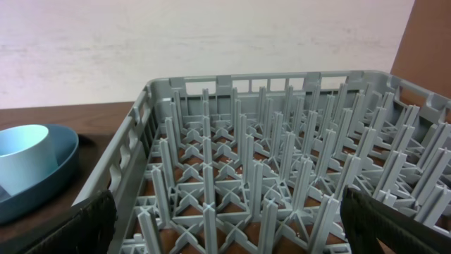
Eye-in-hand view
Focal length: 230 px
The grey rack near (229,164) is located twenty-five centimetres from the end effector's fingertips.
